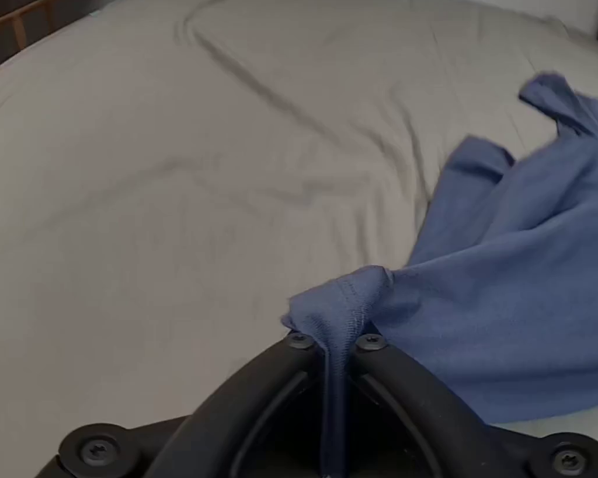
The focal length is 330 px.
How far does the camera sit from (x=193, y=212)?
256 mm

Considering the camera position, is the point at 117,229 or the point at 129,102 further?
the point at 129,102

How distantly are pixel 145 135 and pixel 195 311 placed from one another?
8.55 inches

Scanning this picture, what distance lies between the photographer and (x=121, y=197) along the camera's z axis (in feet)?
0.873

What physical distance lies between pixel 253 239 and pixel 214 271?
37 mm

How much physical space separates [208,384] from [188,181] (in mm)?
172

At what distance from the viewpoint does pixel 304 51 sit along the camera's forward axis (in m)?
0.464

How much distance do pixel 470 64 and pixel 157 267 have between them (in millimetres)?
548

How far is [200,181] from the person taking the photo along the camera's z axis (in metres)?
0.277

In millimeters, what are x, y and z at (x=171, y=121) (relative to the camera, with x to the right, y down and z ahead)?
(-145, -125, 339)

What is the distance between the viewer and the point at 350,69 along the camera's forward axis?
1.384 ft

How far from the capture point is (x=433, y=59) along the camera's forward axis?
46.1cm

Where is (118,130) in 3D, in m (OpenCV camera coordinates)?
(-0.209, -0.112, 0.330)

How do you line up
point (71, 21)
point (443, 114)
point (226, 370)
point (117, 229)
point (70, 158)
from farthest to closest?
point (71, 21)
point (443, 114)
point (70, 158)
point (117, 229)
point (226, 370)

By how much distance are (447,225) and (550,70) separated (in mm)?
561

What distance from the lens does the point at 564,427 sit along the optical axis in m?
0.138

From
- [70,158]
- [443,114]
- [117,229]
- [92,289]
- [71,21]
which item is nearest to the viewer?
[92,289]

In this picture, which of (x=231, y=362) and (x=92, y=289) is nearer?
(x=231, y=362)

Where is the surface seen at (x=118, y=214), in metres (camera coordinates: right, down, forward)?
(-0.150, -0.014, 0.253)

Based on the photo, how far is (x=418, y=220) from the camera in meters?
0.247

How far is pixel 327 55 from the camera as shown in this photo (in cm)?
45.2

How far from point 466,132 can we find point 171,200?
12.18 inches

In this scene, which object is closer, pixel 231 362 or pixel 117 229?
pixel 231 362
